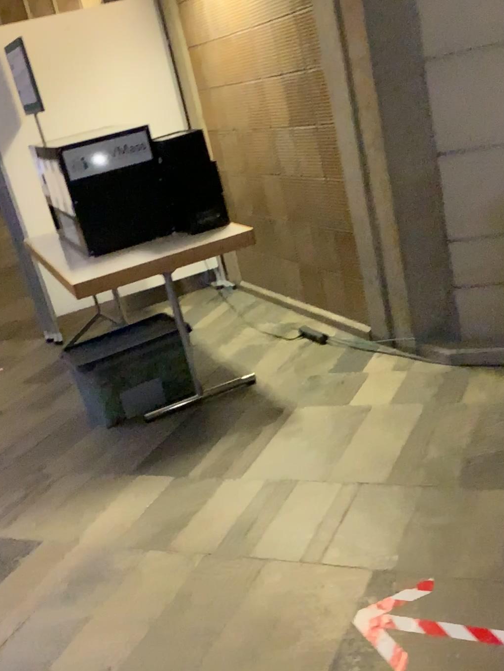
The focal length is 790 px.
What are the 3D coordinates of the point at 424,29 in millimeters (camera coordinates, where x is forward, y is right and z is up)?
(3280, 711, 1258)

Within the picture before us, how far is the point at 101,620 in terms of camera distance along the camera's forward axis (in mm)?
2317

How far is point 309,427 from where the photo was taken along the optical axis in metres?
3.24

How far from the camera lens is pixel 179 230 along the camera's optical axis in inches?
147

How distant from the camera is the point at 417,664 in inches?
73.8

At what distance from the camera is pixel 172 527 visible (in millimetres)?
2737

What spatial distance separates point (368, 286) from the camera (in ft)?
12.1

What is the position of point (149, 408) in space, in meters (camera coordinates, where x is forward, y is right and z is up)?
(3.72, -0.49, -0.35)

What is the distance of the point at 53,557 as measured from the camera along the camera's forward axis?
272cm

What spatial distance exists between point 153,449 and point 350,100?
172cm

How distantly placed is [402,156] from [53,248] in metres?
1.86

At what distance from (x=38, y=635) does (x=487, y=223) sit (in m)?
2.45

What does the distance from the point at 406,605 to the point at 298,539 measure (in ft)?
1.64

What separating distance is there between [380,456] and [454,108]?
1.53 m

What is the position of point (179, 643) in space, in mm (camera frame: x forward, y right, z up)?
(2146, -201, -849)

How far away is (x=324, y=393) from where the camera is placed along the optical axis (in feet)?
11.6

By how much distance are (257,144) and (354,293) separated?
3.41 feet

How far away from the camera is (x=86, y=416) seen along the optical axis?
375 centimetres
